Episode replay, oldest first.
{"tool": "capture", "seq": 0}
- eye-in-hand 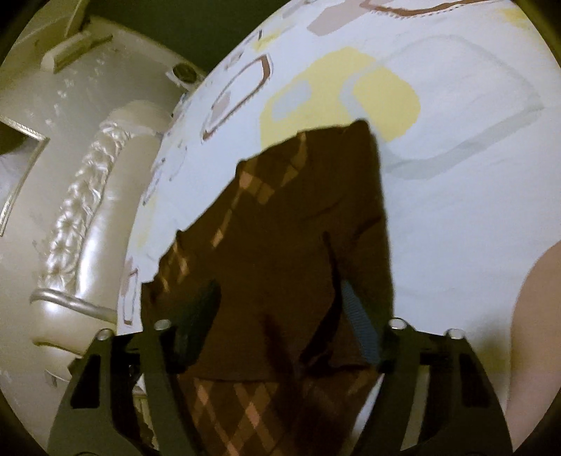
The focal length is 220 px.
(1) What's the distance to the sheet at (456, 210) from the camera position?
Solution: Maybe 89 mm.
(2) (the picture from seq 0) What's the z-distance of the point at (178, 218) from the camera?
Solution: The point at (178, 218) sits about 399 mm away.
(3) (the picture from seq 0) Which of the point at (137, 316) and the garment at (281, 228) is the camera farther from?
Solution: The point at (137, 316) is the farther one.
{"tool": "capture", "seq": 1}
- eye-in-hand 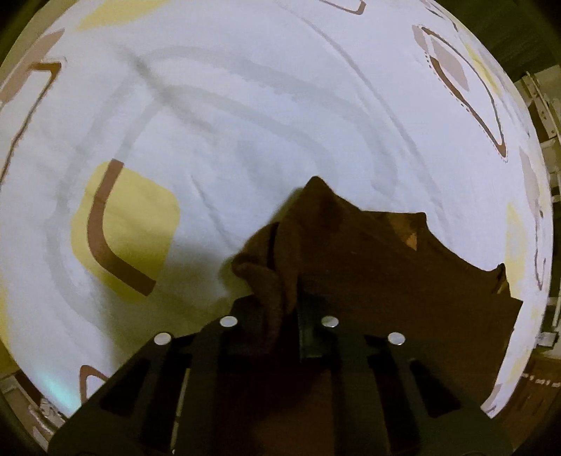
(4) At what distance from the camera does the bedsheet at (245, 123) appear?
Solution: It's 126 mm away.
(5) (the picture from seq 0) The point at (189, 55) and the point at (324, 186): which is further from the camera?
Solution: The point at (189, 55) is more distant.
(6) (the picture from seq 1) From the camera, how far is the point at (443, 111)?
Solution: Somewhere near 168 mm.
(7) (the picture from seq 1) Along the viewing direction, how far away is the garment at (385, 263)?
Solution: 134 mm from the camera.
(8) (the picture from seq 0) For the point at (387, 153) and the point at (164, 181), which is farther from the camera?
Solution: I think the point at (164, 181).
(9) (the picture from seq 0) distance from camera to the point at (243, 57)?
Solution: About 598 mm.
